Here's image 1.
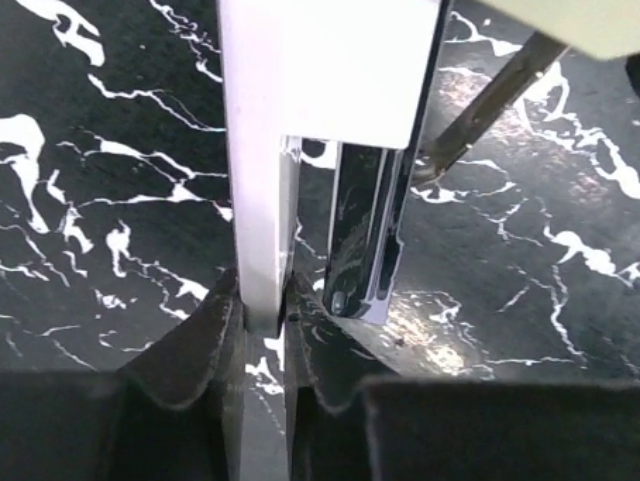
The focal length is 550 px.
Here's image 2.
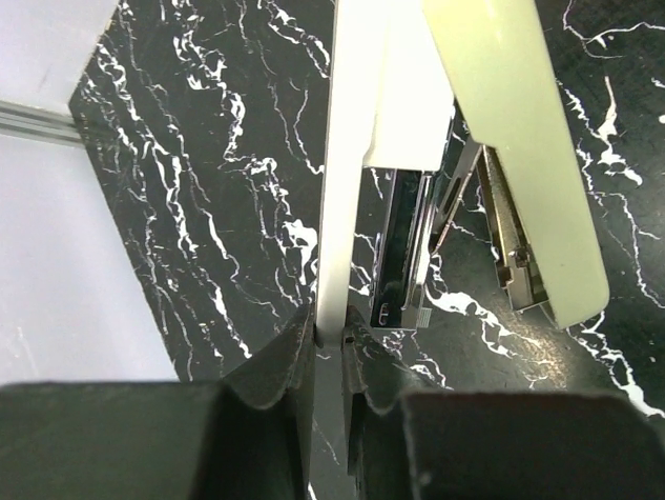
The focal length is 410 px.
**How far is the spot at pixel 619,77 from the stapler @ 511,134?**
about 20.0 cm

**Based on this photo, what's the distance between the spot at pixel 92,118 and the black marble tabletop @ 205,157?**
about 24.9 cm

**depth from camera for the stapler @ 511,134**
about 9.0 cm

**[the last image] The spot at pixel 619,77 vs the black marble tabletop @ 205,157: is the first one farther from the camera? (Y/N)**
N

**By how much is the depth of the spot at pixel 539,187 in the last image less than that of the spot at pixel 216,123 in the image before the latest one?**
12.0 cm

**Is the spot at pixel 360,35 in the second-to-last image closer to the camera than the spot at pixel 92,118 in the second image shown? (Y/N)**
Y

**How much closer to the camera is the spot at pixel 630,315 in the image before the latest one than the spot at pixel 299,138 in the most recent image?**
11.3 cm

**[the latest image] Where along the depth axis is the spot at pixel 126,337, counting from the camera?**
about 48.6 cm

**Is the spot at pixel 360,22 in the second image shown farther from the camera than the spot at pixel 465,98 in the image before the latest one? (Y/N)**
N

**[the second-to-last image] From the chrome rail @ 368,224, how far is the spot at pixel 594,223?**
about 16.0 cm

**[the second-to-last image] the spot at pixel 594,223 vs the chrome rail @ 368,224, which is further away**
the spot at pixel 594,223

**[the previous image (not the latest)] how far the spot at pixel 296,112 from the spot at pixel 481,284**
about 17.9 cm

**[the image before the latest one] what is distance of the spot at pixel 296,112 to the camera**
about 7.8 cm

